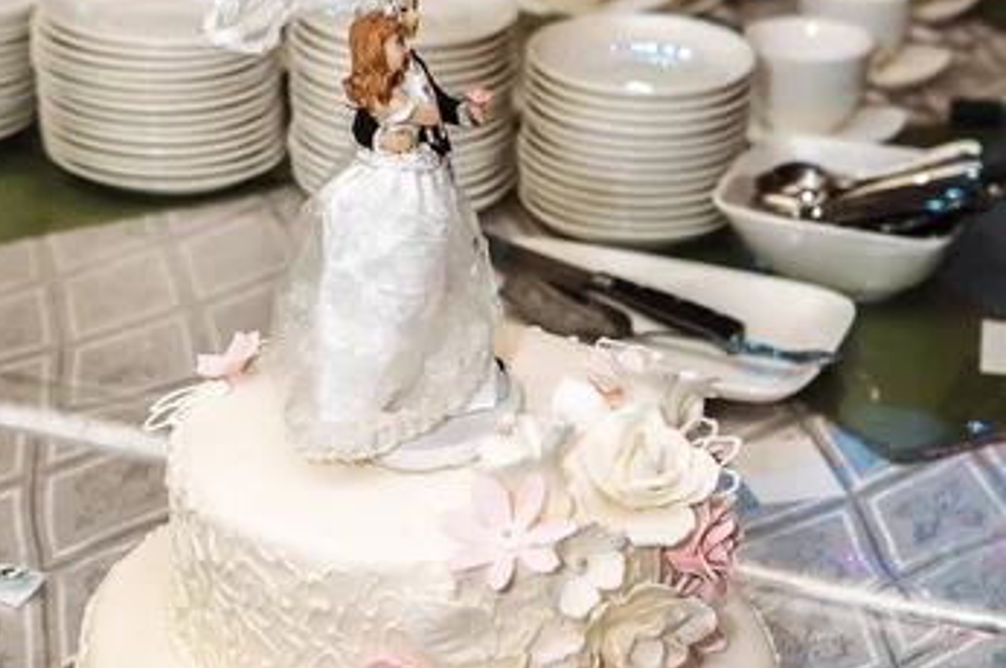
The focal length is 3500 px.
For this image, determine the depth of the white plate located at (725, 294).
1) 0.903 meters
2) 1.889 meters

2

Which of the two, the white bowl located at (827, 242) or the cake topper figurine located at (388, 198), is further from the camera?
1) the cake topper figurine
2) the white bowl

2

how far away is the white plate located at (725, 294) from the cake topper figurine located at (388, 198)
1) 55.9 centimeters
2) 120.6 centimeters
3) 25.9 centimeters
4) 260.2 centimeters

1

